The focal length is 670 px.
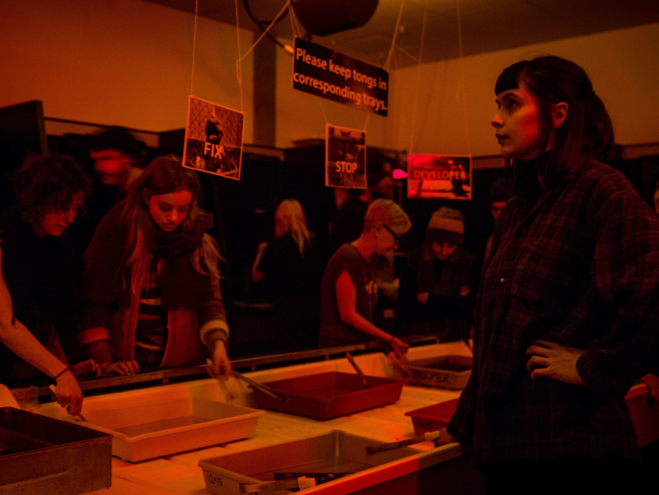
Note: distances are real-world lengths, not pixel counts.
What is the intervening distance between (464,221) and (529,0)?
1611mm

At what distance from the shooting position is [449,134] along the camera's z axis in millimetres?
5579

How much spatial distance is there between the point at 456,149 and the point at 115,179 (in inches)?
149

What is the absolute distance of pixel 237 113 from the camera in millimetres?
2014

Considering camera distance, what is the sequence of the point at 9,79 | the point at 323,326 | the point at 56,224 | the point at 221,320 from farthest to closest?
the point at 9,79 → the point at 323,326 → the point at 221,320 → the point at 56,224

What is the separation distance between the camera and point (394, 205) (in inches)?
128

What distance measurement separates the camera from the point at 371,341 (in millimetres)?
2942

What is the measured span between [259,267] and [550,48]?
3216 millimetres

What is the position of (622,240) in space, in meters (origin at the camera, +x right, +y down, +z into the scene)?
(0.55, -0.01, 1.28)

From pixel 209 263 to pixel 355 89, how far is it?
2.69ft

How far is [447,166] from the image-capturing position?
2.97 metres

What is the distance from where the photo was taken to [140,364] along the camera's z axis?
7.12 ft

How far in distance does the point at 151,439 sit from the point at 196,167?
2.46ft

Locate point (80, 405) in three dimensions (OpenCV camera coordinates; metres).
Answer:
(-0.68, 0.43, 1.80)

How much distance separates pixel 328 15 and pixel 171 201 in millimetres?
1107

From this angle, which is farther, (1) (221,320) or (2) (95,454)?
(1) (221,320)

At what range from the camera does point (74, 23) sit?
4.06 meters

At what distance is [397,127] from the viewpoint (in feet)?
19.5

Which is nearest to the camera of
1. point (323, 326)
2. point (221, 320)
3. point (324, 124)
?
point (221, 320)

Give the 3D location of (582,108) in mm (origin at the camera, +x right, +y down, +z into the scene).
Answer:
(534, -294, 1436)

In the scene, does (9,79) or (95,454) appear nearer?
(95,454)

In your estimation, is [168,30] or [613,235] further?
[168,30]

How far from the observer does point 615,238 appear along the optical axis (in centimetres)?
129
